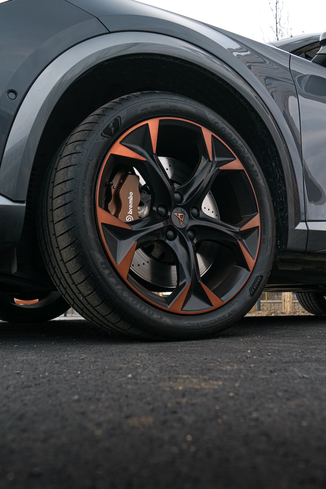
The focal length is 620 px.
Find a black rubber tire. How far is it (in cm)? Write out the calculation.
Location: (87, 246)
Opposite edges: (101, 107), (164, 338)
Span in the image = √((164 - 101)² + (338 - 107)²) = 239 px
True span ≈ 62.5 cm
Distance = focal length · true span / span in the image = 620 · 62.5 / 239 = 162.1 cm
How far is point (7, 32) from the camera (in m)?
1.591
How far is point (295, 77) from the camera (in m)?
2.010
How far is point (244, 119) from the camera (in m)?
1.930
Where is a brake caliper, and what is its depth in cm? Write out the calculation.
Location: (124, 196)
Opposite edges: (124, 171), (124, 222)
Span in the image = 222 - 171 = 51 px
True span ≈ 13.8 cm
Distance = focal length · true span / span in the image = 620 · 13.8 / 51 = 167.8 cm
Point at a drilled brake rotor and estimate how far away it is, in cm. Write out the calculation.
Location: (158, 251)
Opposite edges: (134, 169), (176, 283)
Span in the image = √((176 - 134)² + (283 - 169)²) = 121 px
True span ≈ 35.7 cm
Distance = focal length · true span / span in the image = 620 · 35.7 / 121 = 182.9 cm
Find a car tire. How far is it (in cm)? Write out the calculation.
Location: (158, 219)
Opposite edges: (113, 102), (201, 336)
Span in the image = √((201 - 113)² + (336 - 102)²) = 250 px
True span ≈ 68.7 cm
Distance = focal length · true span / span in the image = 620 · 68.7 / 250 = 170.4 cm
